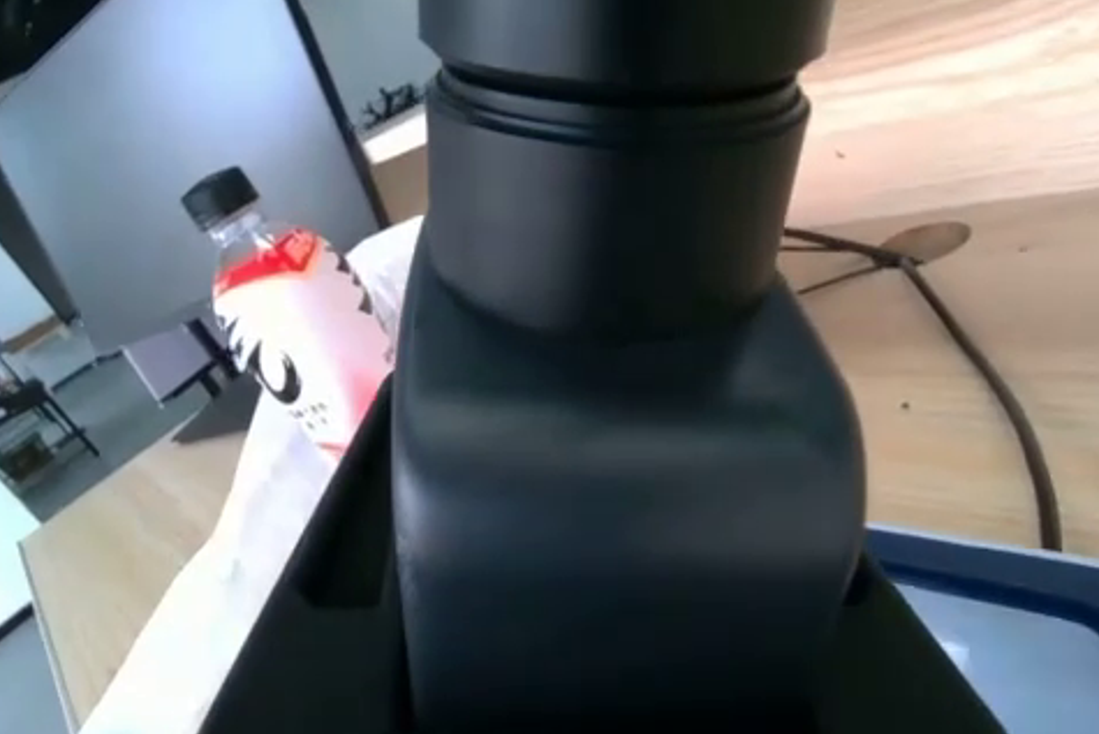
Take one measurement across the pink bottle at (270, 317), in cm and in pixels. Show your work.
True span ≈ 6.3 cm
Endpoints: (234, 353), (337, 253)
Span in pixels = sqrt((337 - 234)^2 + (353 - 253)^2) = 144 px
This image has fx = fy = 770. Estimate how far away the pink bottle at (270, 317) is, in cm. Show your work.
Distance from the camera = focal length * true span / span in pixels = 770 * 6.3 / 144 = 33.7 cm
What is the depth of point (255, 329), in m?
0.327
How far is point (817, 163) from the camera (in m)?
0.463
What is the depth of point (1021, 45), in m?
0.356
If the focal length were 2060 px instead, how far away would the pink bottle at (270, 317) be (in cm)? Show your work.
Distance from the camera = focal length * true span / span in pixels = 2060 * 6.3 / 144 = 90.1 cm
